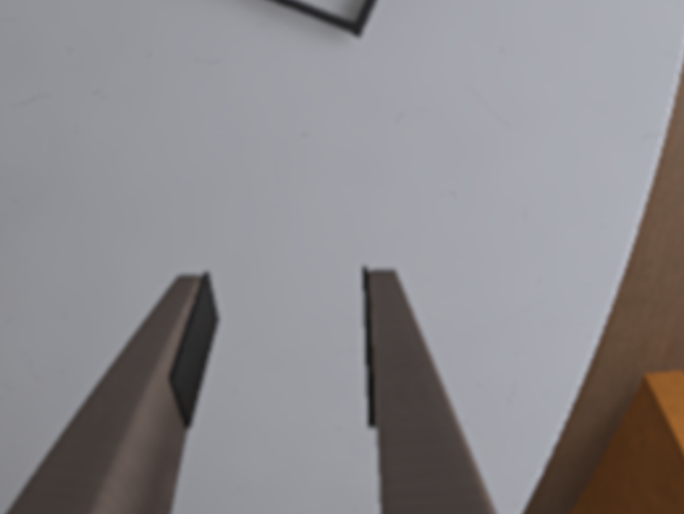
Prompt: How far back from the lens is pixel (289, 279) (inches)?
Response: 10.5

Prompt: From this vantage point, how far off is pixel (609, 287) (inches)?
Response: 10.7

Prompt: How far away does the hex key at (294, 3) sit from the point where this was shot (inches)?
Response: 7.7

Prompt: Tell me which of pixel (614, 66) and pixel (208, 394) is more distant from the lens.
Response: pixel (208, 394)

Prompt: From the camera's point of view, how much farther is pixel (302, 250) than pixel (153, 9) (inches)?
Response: 2.3

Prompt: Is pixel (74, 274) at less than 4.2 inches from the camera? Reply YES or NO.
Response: NO

